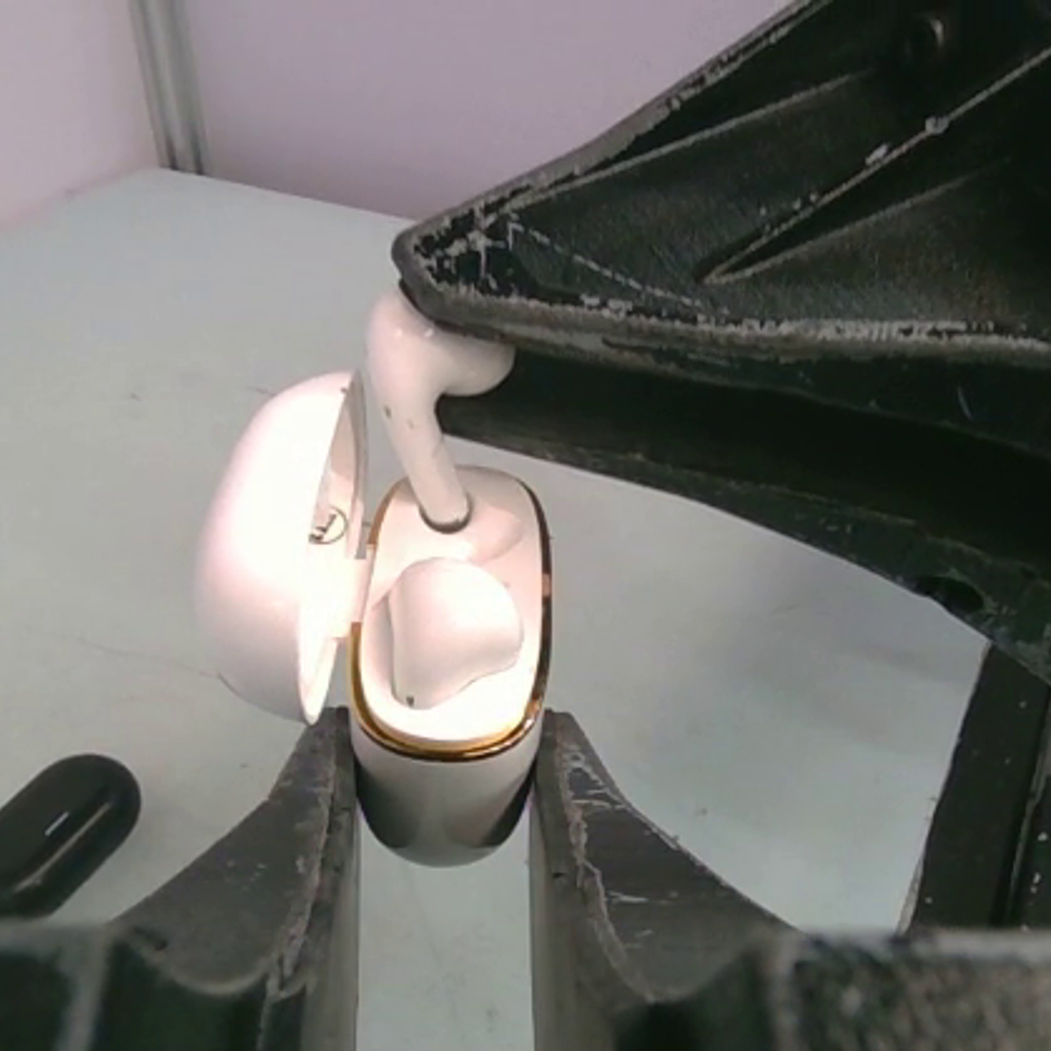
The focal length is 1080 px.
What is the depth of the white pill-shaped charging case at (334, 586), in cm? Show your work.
Physical span ≈ 4.2 cm
Opposite edges: (211, 505), (540, 721)
Apparent span = √((540 − 211)² + (721 − 505)²) = 394 px
Depth = focal length × physical span / apparent span = 1080 × 4.2 / 394 = 11.5 cm
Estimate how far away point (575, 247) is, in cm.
12.6
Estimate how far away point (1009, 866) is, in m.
0.373
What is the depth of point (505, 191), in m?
0.129
